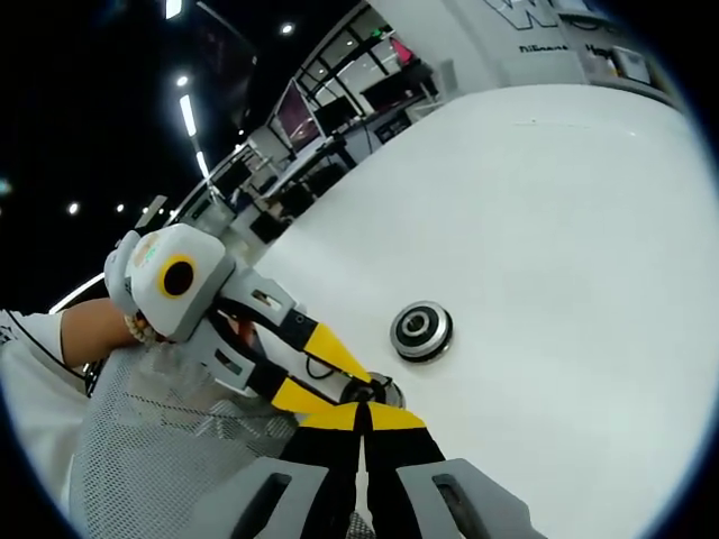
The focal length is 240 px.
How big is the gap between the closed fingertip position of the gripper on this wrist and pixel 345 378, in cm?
6.2

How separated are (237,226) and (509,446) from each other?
3.58m

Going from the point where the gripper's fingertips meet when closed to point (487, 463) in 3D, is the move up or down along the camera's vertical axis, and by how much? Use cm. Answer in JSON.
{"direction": "down", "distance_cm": 3.4}

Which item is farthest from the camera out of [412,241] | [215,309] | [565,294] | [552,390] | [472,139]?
[472,139]

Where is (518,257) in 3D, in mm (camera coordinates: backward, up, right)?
(-156, 21, 121)

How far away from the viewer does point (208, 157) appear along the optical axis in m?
3.23

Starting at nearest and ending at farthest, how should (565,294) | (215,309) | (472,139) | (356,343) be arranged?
(565,294) → (215,309) → (356,343) → (472,139)

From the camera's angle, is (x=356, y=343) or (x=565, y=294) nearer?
(x=565, y=294)

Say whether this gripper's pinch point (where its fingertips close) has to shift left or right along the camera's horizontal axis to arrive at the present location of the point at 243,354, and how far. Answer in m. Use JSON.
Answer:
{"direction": "left", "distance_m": 0.084}

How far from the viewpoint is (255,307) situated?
0.15 m

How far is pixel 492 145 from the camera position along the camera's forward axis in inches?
10.96

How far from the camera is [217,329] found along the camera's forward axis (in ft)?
0.46

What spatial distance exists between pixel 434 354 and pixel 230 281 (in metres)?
0.15

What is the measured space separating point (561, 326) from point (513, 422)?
2.55 inches

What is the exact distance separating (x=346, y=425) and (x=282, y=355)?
0.631 ft

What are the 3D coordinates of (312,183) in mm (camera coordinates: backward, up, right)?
(-2115, 970, -483)

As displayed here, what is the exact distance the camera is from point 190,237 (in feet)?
0.36

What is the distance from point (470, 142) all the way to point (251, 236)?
10.995ft

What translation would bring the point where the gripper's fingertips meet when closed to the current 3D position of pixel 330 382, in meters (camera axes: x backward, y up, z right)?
(-0.063, -0.021, -0.031)

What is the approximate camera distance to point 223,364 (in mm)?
134

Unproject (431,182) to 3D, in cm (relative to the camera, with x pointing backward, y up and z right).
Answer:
(-30.2, 14.2, 9.6)

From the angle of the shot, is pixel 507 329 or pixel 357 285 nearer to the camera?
pixel 507 329

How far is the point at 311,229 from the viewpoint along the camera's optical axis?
0.45m

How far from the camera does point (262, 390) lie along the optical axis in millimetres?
130

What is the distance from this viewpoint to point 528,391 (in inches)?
3.92

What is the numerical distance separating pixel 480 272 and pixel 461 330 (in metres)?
0.05

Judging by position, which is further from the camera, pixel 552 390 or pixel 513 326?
pixel 513 326
